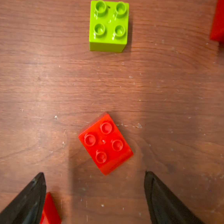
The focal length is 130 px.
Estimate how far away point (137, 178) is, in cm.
13.1
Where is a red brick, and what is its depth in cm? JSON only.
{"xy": [105, 143], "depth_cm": 10.9}
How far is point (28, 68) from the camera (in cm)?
12.4
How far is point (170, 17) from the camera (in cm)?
12.4
